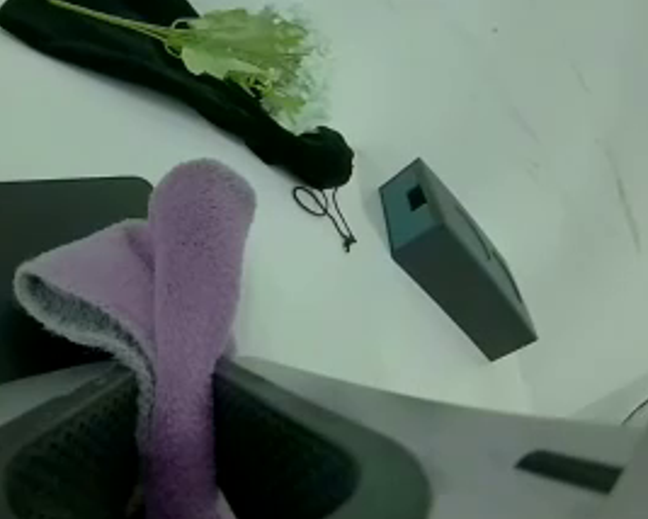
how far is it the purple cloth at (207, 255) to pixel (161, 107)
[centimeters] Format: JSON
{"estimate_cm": 19.7}
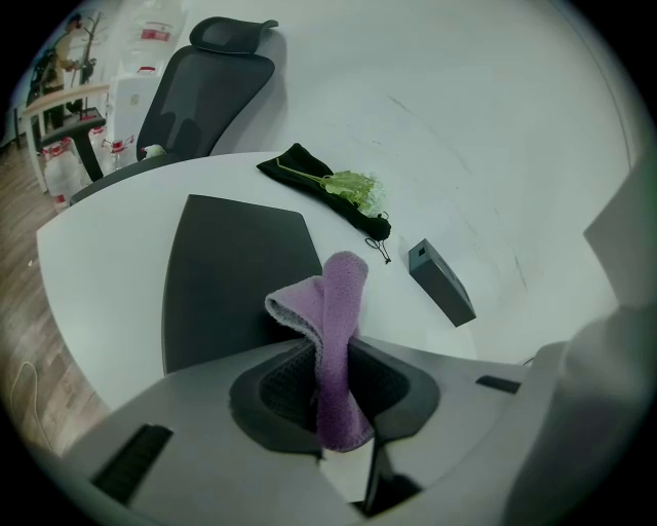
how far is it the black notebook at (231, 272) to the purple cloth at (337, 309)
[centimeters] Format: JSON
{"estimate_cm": 9.5}
